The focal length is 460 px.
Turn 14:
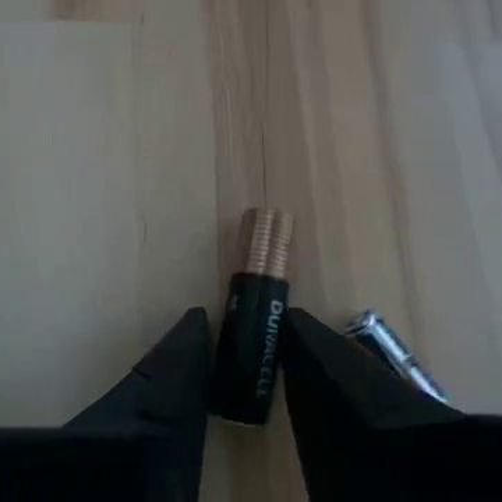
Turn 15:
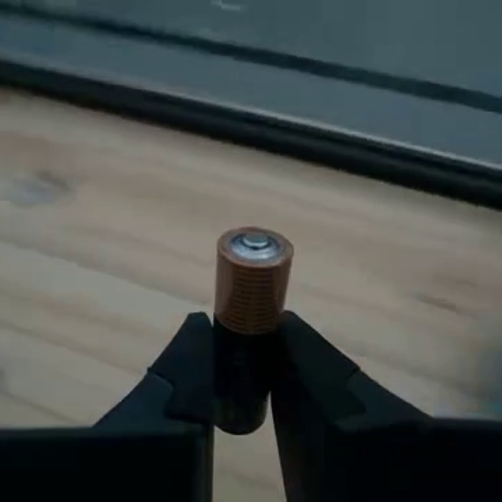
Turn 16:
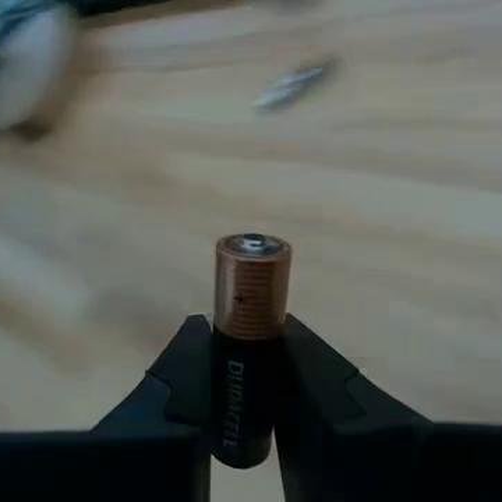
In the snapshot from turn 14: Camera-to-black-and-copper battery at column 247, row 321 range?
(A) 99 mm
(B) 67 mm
A

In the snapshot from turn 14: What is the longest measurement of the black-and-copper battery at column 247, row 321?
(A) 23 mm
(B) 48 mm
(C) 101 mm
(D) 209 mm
B

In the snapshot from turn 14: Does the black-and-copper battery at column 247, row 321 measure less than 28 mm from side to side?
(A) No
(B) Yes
B

